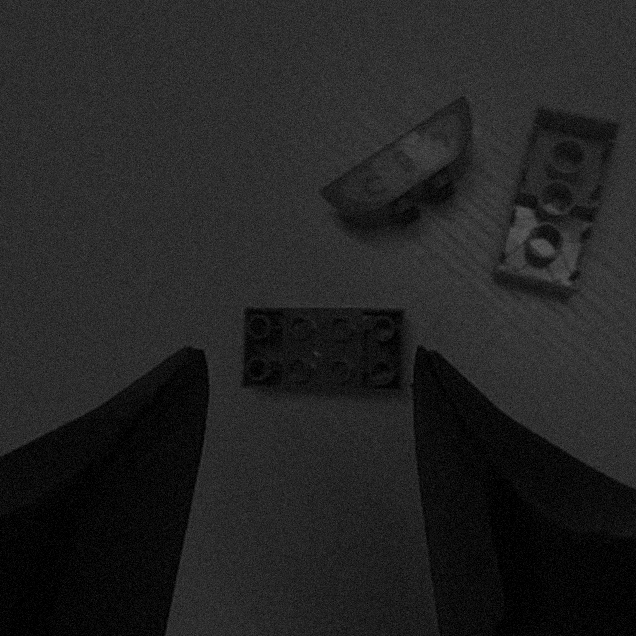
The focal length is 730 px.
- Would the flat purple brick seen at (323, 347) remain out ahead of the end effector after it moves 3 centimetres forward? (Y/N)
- Y
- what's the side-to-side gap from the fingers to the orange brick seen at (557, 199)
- right: 8.7 centimetres
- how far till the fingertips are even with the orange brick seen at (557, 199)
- about 11.7 centimetres
